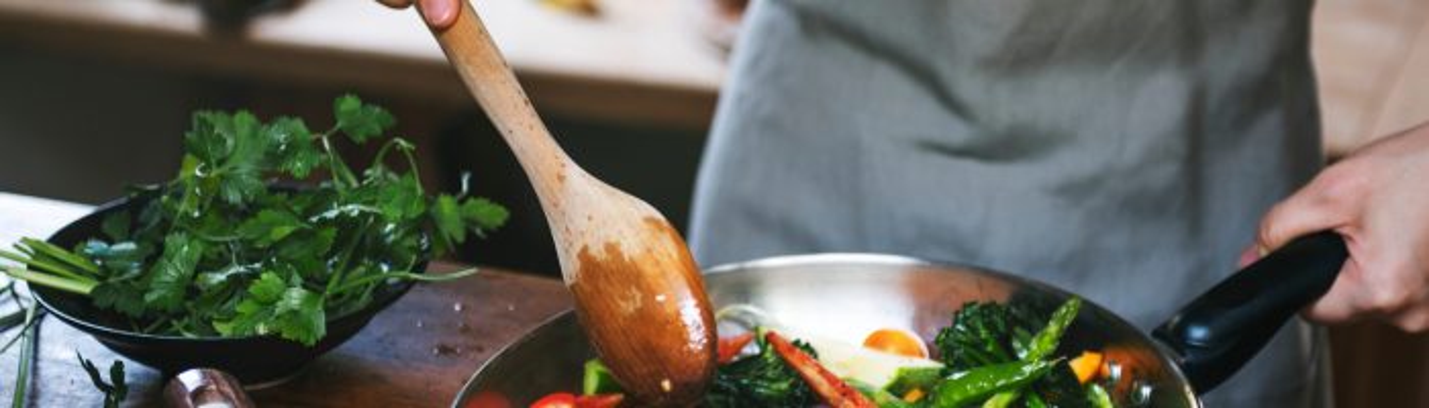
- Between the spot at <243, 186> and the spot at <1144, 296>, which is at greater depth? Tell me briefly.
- Probably the spot at <1144, 296>.
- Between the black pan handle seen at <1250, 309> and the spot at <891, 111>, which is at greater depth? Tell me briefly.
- Probably the spot at <891, 111>.
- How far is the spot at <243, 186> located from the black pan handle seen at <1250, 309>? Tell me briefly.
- Close to 52.7 cm.
